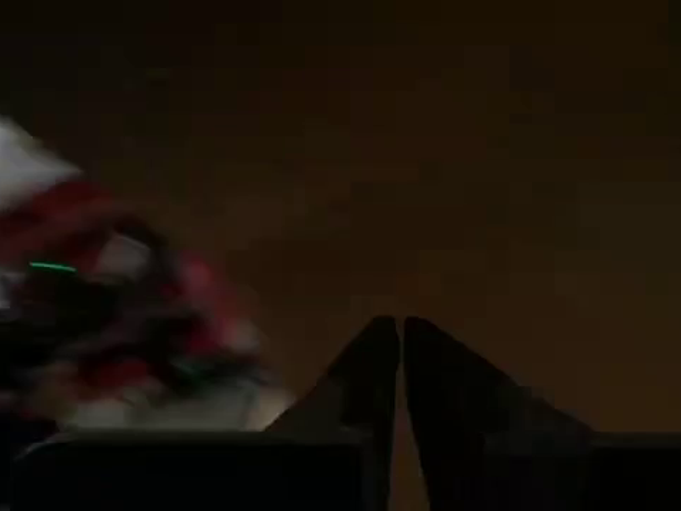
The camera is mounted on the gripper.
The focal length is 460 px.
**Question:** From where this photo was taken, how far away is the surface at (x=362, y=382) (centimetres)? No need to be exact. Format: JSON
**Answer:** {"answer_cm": 7}

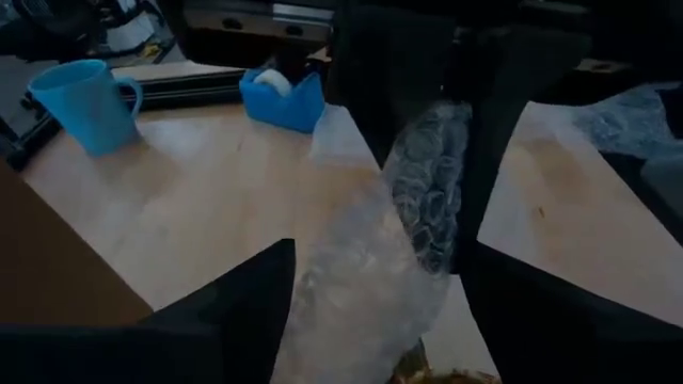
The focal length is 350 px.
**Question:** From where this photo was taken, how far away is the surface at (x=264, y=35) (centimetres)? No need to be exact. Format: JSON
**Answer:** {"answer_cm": 13}

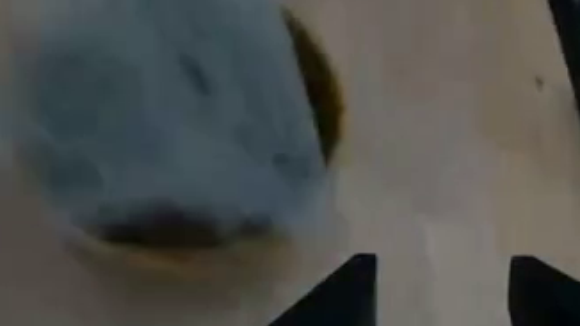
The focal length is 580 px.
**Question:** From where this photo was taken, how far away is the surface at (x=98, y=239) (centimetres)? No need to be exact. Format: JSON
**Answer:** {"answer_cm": 27}

